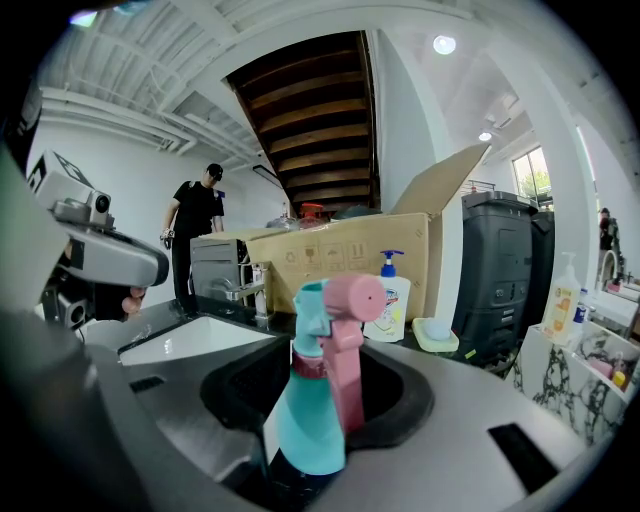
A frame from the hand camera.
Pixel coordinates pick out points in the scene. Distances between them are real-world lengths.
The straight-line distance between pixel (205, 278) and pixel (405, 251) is 107.4 centimeters.
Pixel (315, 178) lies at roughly 186.0 centimeters from the camera.
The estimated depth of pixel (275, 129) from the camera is 127.4 centimeters.
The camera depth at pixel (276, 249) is 42.0 centimeters.
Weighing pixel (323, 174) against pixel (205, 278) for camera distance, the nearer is pixel (205, 278).
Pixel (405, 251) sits 30.7 centimeters from the camera.
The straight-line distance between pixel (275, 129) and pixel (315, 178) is 77.8 centimeters.
